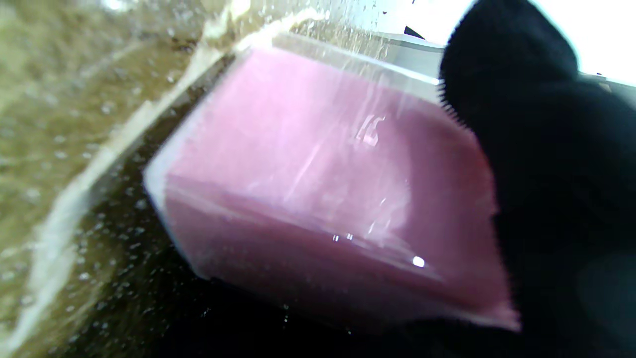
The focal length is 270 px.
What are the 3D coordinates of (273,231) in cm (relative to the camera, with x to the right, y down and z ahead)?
(-0.8, 1.3, 6.4)

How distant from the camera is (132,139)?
0.197 feet

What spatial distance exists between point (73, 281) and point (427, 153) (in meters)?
0.090

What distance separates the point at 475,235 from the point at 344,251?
0.032 m

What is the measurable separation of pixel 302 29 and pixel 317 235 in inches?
3.95

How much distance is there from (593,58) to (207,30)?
4.145 ft

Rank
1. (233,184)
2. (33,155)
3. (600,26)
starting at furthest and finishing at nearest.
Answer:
(600,26), (233,184), (33,155)

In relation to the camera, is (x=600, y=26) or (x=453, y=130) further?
(x=600, y=26)

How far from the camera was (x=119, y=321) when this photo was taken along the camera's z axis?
0.075m

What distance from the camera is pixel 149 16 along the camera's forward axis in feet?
0.179

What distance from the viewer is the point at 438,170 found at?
0.242ft

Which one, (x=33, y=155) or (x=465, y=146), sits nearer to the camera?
(x=33, y=155)

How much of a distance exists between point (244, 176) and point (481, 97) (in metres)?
0.057

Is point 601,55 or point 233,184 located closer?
point 233,184

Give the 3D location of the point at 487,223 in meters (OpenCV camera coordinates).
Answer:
(0.044, 0.011, 0.067)

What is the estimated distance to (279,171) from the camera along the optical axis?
6.8 centimetres

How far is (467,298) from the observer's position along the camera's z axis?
0.061 m

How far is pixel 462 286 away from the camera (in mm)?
61

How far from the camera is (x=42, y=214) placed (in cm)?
4.8

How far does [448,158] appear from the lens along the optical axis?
0.247 feet

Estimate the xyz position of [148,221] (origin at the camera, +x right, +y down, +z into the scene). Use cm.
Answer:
(-4.2, 1.2, 7.2)

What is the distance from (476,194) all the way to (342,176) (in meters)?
0.035

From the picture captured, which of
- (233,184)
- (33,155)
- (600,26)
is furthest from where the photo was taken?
(600,26)
